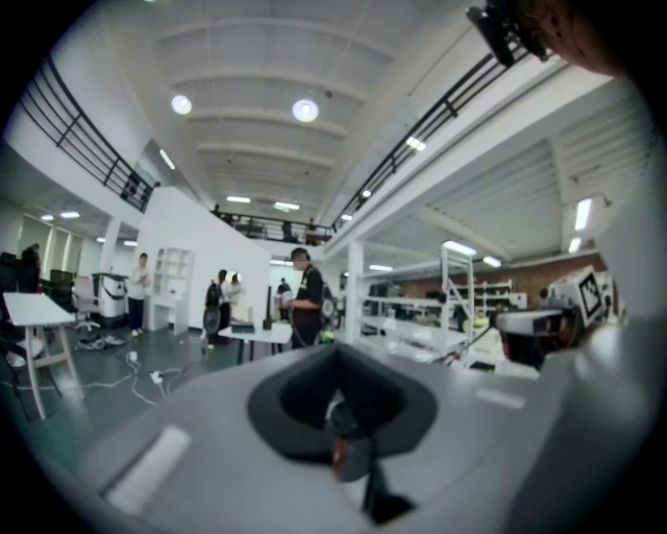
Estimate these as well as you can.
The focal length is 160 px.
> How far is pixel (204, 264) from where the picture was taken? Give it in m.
About 3.106 meters.
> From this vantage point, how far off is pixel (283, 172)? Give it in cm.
It's about 610.4 centimeters away.
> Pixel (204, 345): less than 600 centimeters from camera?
Yes.
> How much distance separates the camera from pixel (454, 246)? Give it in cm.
Around 285.4 centimeters.
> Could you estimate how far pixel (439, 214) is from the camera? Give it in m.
Close to 2.298 meters.
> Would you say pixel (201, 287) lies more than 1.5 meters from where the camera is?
Yes.
